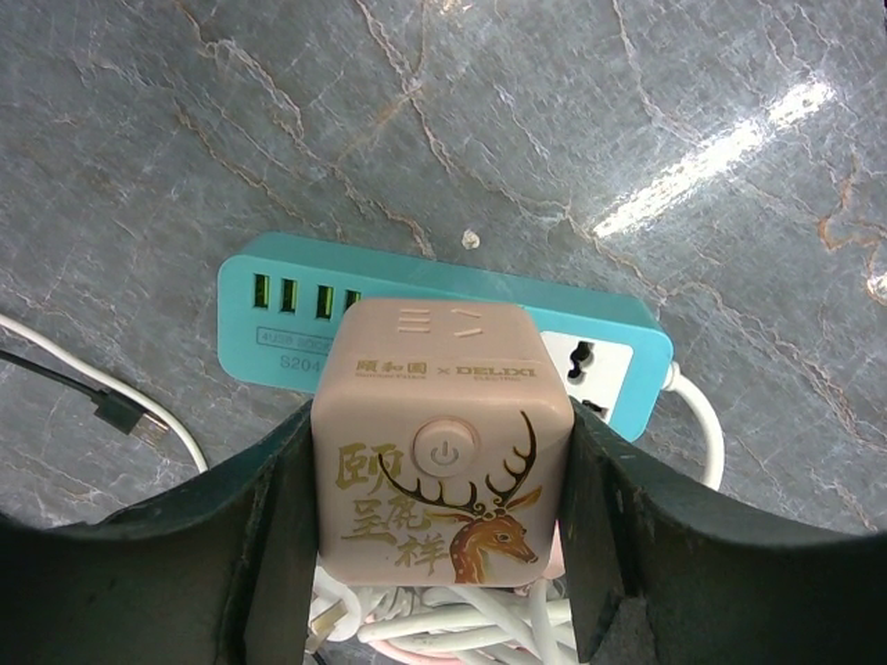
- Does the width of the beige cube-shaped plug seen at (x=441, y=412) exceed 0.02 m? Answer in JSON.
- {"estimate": true}
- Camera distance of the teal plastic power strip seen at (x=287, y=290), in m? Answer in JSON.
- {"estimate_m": 0.187}
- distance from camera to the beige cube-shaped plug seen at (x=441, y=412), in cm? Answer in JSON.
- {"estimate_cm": 11.0}
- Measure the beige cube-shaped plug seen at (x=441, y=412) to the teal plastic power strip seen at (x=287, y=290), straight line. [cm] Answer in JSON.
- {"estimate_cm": 9.9}
